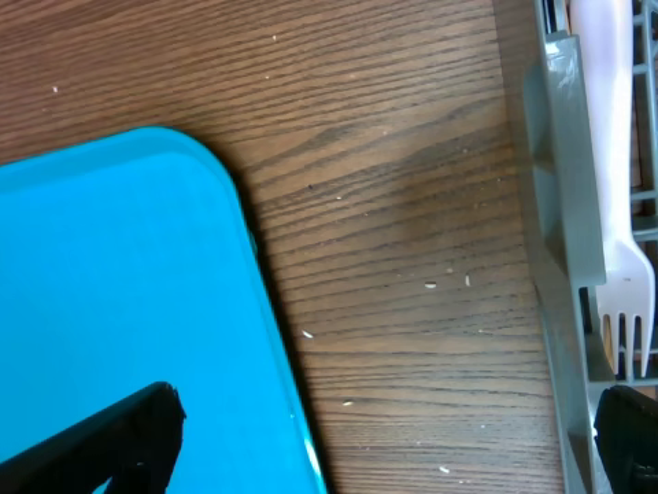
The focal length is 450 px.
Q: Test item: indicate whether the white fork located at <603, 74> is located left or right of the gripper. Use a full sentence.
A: For alignment with the white fork located at <603, 74>, the direction of travel is right.
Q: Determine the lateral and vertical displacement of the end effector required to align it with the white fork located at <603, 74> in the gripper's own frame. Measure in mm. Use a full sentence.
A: Aligning the claw with the white fork located at <603, 74> in the gripper frame takes 82 millimeters to the right and 60 millimeters up.
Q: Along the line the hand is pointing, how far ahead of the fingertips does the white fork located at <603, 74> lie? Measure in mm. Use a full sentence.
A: Depth-wise, along the approach, the white fork located at <603, 74> lies in front of the fingers by 110 millimeters.
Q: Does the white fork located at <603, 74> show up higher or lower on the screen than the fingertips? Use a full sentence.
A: The white fork located at <603, 74> is higher in the frame.
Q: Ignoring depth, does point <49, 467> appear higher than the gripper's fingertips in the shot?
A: No.
